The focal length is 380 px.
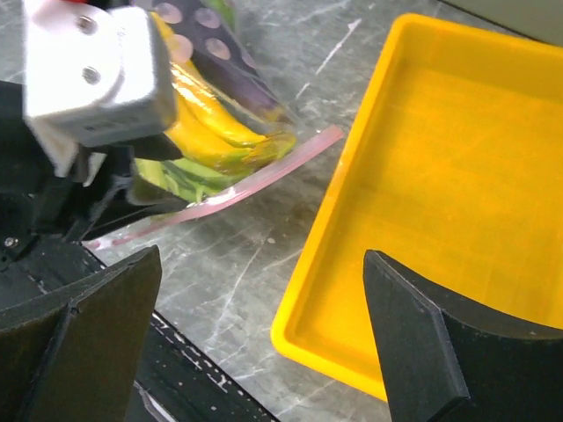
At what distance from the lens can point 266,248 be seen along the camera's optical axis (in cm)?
41.2

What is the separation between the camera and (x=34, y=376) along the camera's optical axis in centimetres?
7.1

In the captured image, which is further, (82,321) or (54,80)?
(54,80)

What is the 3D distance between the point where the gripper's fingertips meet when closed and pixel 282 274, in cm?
25.7

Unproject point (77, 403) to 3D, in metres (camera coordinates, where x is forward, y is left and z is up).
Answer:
(0.087, 0.047, -0.044)

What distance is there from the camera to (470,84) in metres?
0.440

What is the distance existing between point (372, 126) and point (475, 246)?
0.536 ft

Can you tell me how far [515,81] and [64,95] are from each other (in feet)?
1.476

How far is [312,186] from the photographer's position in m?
0.427

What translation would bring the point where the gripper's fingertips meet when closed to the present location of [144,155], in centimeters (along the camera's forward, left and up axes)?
(13.4, 9.5, 6.0)

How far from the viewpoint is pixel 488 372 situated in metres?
0.062

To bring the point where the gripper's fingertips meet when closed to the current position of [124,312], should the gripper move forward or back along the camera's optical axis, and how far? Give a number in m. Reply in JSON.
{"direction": "back", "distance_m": 0.036}

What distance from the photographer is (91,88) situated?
0.432ft

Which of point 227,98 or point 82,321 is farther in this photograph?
point 227,98

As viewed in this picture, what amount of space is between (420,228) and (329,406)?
198 mm

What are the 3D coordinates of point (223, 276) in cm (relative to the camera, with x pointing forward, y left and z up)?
(40.8, 6.3, -7.0)

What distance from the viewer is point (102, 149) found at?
18.1 centimetres

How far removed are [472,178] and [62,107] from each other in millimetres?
392

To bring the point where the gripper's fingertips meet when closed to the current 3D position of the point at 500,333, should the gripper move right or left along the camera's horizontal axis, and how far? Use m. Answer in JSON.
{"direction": "right", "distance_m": 0.045}

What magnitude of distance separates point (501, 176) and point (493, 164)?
0.048 feet

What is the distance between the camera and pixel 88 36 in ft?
0.425

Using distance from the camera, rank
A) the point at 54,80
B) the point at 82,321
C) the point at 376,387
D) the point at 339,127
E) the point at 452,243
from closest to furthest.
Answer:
the point at 82,321 < the point at 54,80 < the point at 376,387 < the point at 452,243 < the point at 339,127

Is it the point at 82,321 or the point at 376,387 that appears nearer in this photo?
the point at 82,321

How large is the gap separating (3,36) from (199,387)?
22.33 inches

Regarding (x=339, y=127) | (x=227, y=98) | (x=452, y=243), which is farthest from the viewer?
(x=339, y=127)

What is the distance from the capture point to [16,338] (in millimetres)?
67

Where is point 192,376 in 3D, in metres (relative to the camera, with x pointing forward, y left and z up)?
(0.381, 0.090, -0.166)
